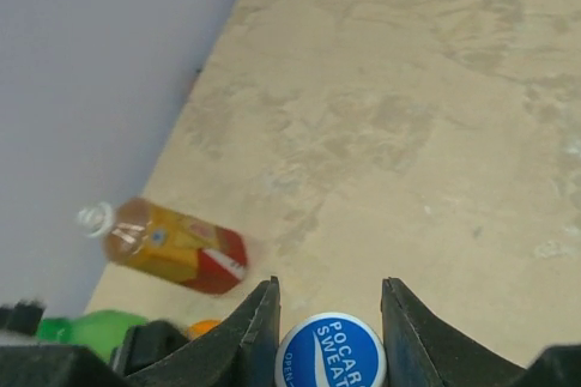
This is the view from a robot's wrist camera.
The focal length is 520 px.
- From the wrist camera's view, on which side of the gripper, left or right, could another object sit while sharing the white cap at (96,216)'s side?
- left
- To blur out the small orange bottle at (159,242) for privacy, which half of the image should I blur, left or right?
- left
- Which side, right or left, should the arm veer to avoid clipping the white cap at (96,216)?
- right
